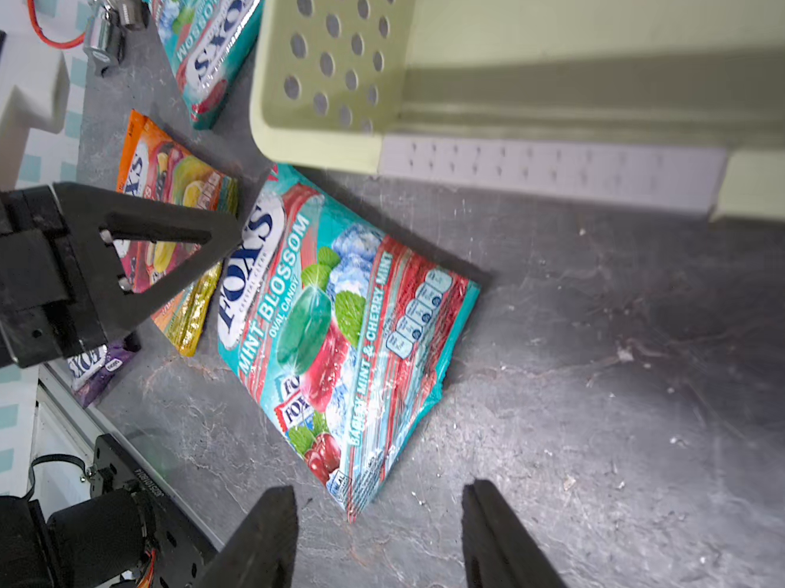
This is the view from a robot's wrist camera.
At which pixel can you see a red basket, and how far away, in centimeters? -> Red basket not visible
gripper pushed 8.2 cm where it points... still short of the pale green basket at (329,42)? -> Yes
How should I move, left or right, to get my gripper in line with the teal mint candy bag at (342,328)? -> Left
